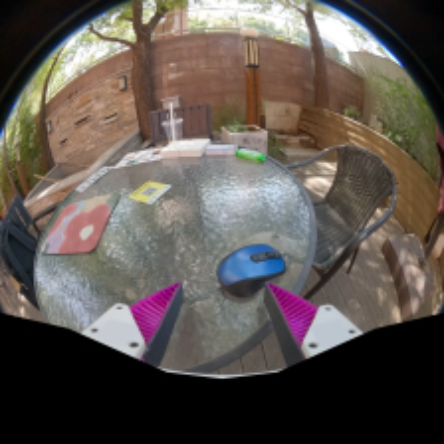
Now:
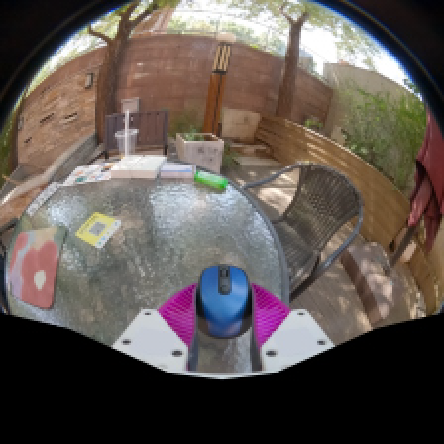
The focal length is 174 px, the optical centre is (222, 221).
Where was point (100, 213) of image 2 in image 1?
[151, 181]
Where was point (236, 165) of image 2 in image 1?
[282, 155]
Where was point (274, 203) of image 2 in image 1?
[319, 191]
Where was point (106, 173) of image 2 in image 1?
[156, 155]
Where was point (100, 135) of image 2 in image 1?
[144, 133]
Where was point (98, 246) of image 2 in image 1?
[149, 203]
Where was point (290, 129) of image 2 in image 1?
[330, 119]
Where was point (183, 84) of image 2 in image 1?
[220, 80]
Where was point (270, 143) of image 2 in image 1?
[313, 134]
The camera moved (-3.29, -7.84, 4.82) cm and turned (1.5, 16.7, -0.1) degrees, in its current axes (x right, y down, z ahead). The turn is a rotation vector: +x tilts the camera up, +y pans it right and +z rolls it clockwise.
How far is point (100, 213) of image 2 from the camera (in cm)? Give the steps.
Match in image 1: (151, 181)
Lens distortion: too large to triangulate
Estimated depth ≈ 32.2 cm
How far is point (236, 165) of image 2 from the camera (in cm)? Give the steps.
Match in image 1: (282, 155)
Lens distortion: too large to triangulate
Estimated depth ≈ 250.9 cm
